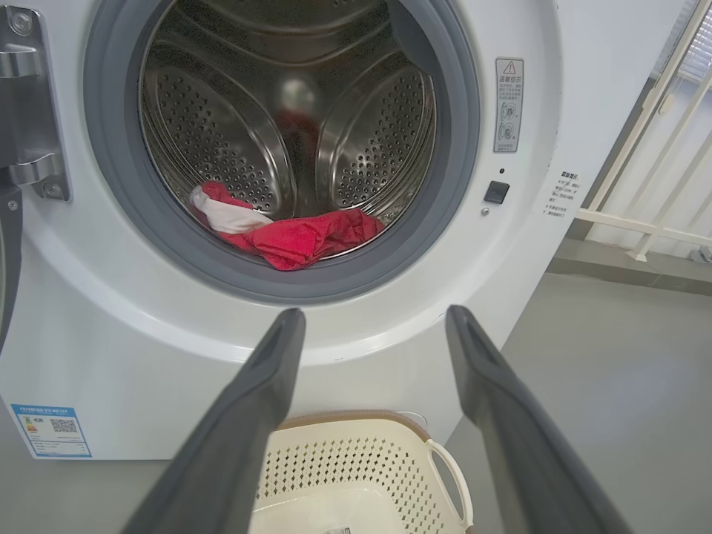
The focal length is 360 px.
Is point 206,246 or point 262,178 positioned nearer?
point 206,246

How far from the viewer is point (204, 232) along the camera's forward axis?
409 mm

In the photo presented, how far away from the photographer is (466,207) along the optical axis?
1.265ft

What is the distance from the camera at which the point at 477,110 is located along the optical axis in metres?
0.33

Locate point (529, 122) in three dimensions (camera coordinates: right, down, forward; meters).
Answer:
(0.168, -0.140, 0.346)

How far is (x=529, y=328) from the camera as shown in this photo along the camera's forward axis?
1061mm

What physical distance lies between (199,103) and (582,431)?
1.00 meters

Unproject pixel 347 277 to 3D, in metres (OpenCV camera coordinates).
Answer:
(-0.009, 0.013, 0.412)

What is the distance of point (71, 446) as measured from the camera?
18.35 inches

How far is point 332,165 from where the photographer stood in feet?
2.25

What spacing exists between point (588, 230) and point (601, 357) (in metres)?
0.92

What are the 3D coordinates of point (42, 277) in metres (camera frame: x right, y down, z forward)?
(-0.290, 0.009, 0.340)

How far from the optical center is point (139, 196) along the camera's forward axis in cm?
33.8

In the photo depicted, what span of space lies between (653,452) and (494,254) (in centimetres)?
72.8

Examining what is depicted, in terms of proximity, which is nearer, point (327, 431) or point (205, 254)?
point (205, 254)

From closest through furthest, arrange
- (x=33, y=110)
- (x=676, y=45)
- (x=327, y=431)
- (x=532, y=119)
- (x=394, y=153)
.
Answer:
(x=33, y=110), (x=532, y=119), (x=327, y=431), (x=394, y=153), (x=676, y=45)

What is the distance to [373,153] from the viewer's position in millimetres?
690

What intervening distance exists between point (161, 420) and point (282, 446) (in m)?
0.16

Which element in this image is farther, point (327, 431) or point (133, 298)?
point (327, 431)

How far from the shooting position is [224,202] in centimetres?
42.9

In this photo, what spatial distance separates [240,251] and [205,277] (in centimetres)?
5.9

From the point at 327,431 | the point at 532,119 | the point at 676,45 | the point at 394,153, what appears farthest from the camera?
the point at 676,45

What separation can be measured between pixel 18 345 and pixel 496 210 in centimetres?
52.4
